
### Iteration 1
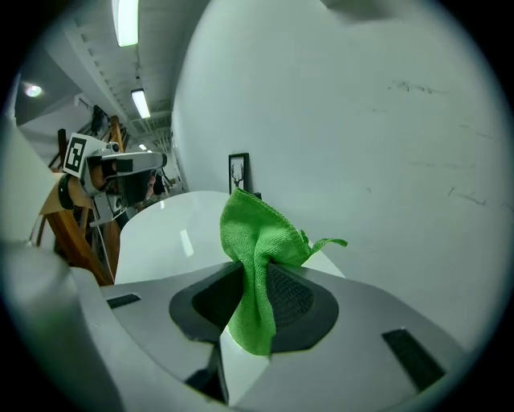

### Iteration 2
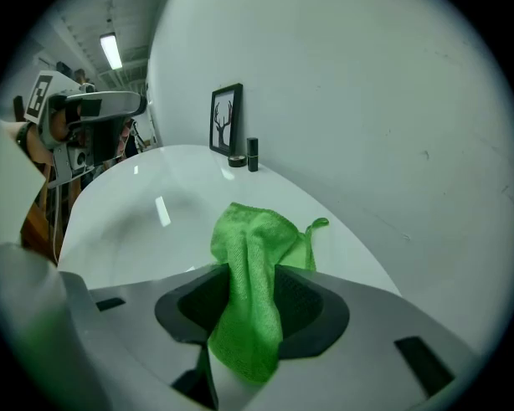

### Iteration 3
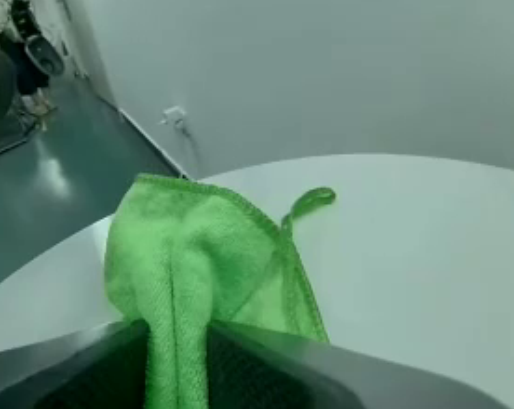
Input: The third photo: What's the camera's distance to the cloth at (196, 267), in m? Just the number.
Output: 0.115
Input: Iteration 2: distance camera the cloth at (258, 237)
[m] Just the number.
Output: 0.113
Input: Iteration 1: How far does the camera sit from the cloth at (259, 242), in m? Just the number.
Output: 0.107
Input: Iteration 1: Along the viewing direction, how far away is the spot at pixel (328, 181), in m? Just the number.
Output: 0.244
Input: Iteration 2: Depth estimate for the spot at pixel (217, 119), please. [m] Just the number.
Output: 0.356
